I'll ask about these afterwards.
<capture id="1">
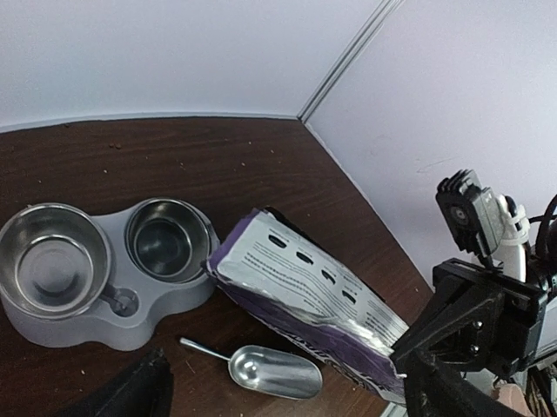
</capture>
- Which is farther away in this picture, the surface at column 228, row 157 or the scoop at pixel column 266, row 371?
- Between the scoop at pixel column 266, row 371 and the surface at column 228, row 157, the one that lies farther from the camera is the surface at column 228, row 157.
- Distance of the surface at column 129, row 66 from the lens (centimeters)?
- The surface at column 129, row 66 lies at roughly 43.5 cm from the camera.
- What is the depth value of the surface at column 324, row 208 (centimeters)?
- Along the camera's viewing axis, the surface at column 324, row 208 is 65.7 cm out.
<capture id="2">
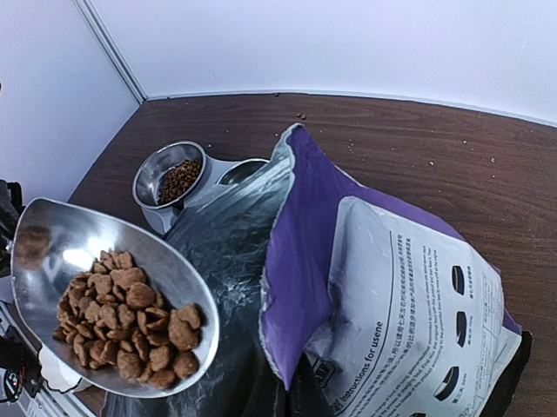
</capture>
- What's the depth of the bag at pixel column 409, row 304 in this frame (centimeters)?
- In this image, the depth of the bag at pixel column 409, row 304 is roughly 11.3 cm.
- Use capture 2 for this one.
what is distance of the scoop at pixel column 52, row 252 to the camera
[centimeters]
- The depth of the scoop at pixel column 52, row 252 is 10.0 cm.
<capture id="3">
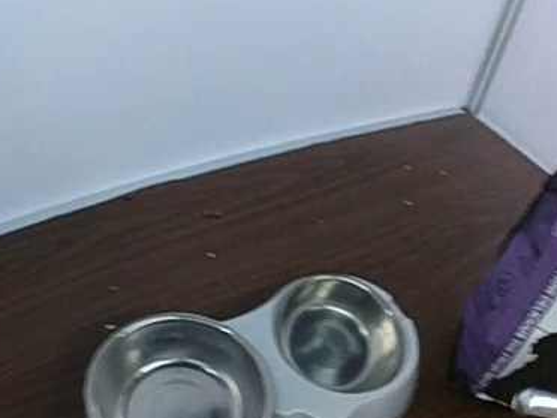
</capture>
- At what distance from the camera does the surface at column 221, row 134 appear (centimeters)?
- In this image, the depth of the surface at column 221, row 134 is roughly 66.7 cm.
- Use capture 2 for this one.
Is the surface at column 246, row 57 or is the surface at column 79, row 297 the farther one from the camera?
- Of the two, the surface at column 246, row 57 and the surface at column 79, row 297, the farther is the surface at column 246, row 57.
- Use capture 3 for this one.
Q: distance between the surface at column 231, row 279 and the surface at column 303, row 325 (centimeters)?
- The estimated distance from the surface at column 303, row 325 to the surface at column 231, row 279 is 10.3 cm.
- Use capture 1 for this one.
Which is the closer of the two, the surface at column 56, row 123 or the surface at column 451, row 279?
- Between the surface at column 56, row 123 and the surface at column 451, row 279, the lens is nearest to the surface at column 451, row 279.
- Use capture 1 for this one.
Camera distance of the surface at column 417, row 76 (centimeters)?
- The z-distance from the camera to the surface at column 417, row 76 is 66.3 cm.
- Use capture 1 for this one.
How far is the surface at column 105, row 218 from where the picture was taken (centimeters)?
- Seen from the camera, the surface at column 105, row 218 lies at a depth of 31.2 cm.
